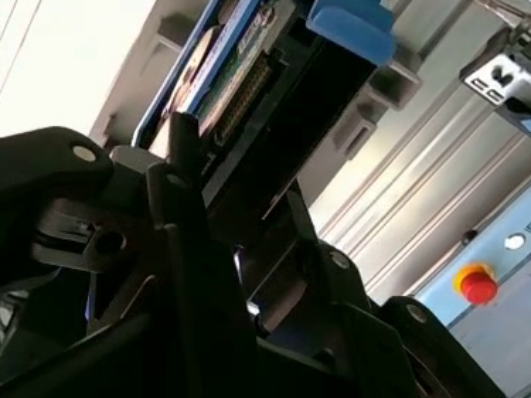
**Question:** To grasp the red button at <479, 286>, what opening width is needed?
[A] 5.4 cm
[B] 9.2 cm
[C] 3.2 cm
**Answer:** [C] 3.2 cm

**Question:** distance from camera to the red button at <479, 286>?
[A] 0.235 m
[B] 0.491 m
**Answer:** [B] 0.491 m

